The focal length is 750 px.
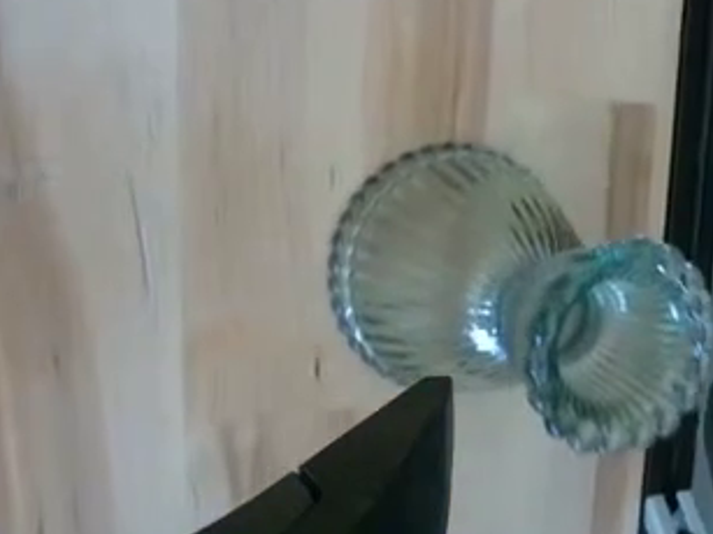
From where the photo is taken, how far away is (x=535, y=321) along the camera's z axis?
5.04 inches

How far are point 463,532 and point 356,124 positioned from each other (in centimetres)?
12.4

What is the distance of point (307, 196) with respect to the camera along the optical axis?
0.20 meters

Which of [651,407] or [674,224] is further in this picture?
[674,224]

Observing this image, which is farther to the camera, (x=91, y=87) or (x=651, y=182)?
(x=651, y=182)

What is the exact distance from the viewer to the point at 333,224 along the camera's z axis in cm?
19.9

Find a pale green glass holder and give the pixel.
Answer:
(465,302)

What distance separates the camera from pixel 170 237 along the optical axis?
0.19 metres

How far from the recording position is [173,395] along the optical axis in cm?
19.7

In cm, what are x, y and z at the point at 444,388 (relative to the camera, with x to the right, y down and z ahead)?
(1.2, 1.7, 10.2)

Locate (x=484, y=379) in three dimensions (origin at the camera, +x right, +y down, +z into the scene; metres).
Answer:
(0.037, 0.033, 0.218)

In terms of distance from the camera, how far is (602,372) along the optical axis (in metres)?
0.13

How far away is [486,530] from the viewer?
0.23 metres

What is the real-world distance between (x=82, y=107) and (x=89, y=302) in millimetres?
44

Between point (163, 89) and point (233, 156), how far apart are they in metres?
0.02

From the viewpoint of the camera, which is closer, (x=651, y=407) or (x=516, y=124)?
(x=651, y=407)

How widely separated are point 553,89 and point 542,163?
0.83 inches

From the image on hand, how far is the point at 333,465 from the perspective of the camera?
78 mm
